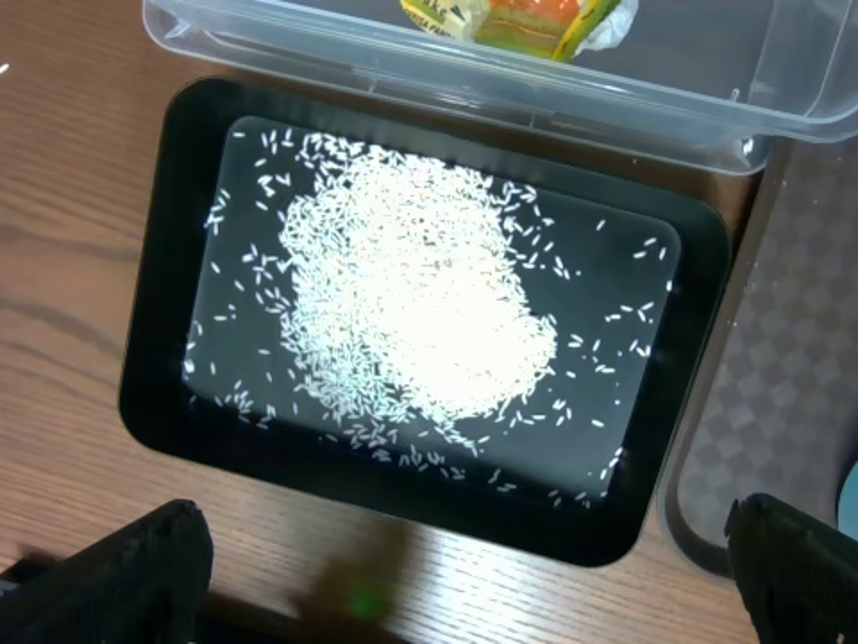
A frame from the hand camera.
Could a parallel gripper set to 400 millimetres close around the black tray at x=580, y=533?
Yes
